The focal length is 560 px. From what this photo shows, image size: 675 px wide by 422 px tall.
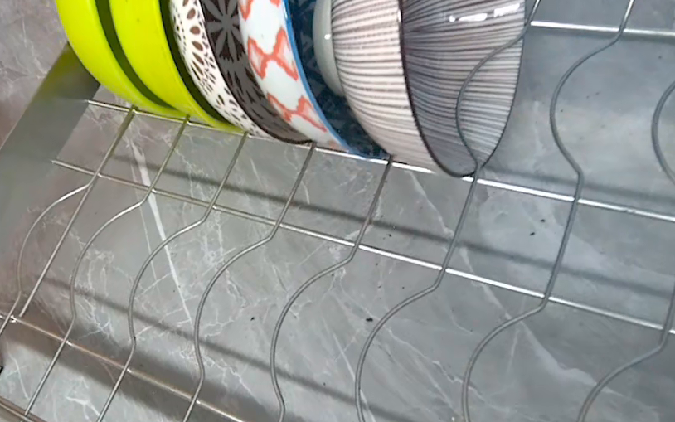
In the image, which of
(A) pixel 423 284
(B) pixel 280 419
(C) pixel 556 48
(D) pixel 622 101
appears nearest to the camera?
(B) pixel 280 419

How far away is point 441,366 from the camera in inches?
9.70

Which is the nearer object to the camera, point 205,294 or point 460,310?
point 460,310

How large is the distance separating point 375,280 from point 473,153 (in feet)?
0.229

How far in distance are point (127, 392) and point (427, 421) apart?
15.1cm

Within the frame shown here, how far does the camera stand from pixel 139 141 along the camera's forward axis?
0.361m

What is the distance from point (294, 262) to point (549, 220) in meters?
0.123

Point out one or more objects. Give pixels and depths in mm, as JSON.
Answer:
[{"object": "striped bowl", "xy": [430, 1], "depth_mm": 279}]

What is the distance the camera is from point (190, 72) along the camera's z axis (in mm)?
246

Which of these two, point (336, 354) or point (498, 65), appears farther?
point (498, 65)

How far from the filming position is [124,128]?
13.10 inches

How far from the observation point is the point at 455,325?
0.838ft

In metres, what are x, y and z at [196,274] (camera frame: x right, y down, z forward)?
(-0.078, 0.033, 0.298)

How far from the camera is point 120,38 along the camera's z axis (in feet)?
0.832

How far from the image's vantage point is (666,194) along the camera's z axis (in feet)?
0.885

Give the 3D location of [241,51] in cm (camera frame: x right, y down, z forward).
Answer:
(-4.0, -5.8, 23.6)

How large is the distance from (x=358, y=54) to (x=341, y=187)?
11.1 cm

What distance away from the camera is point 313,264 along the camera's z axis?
28.8cm
